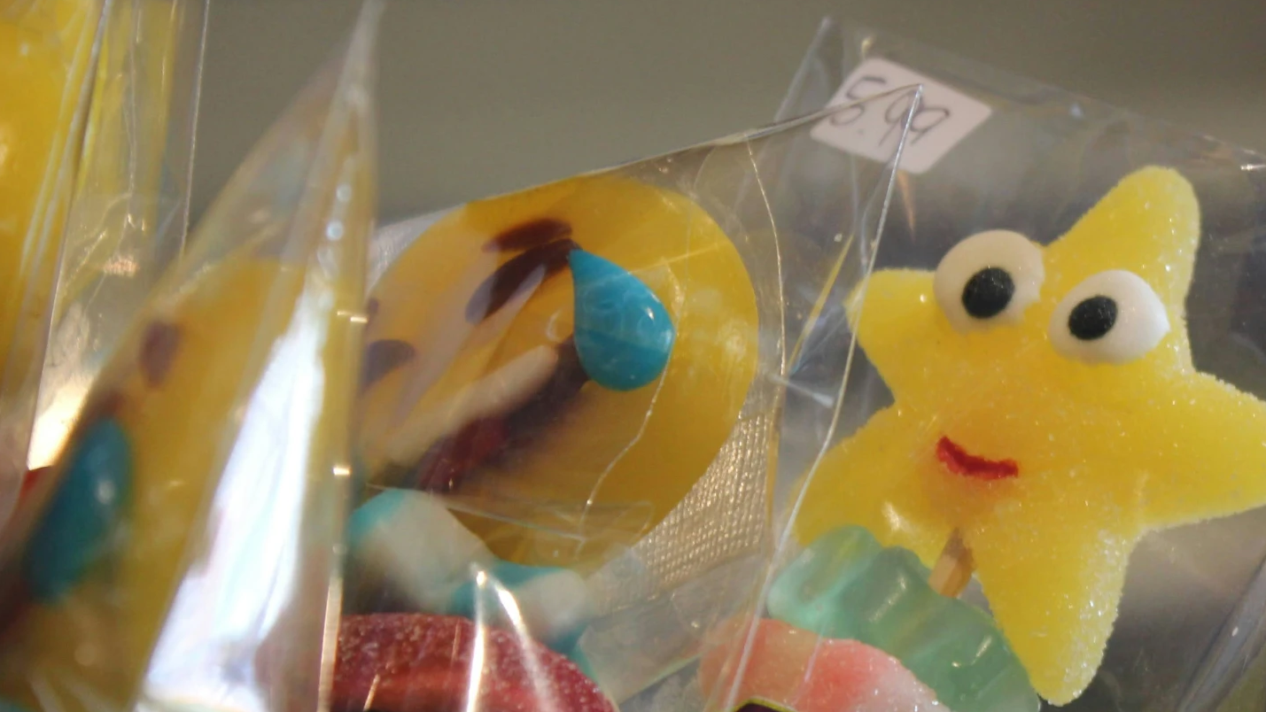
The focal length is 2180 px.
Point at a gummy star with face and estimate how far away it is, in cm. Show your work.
Position in the image: (1049, 421)
Edge pixels: (974, 570), (1178, 175)
Size in pixels = sqrt((1178 - 974)^2 + (570 - 175)^2) = 445 px
Physical size: about 5.8 cm
Depth = focal length * physical size / size in pixels = 2180 * 5.8 / 445 = 28.4 cm
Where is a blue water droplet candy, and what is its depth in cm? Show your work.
Position in the image: (81, 512)
Edge pixels: (42, 598), (120, 422)
Size in pixels = sqrt((120 - 42)^2 + (598 - 422)^2) = 193 px
Physical size: about 1.8 cm
Depth = focal length * physical size / size in pixels = 2180 * 1.8 / 193 = 20.3 cm
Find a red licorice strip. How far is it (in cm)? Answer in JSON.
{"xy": [503, 708], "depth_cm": 21.8}
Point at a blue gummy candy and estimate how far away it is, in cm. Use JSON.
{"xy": [908, 627], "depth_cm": 27.0}
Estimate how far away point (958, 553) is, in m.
0.281
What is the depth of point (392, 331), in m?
0.244
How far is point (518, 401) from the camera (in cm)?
23.7
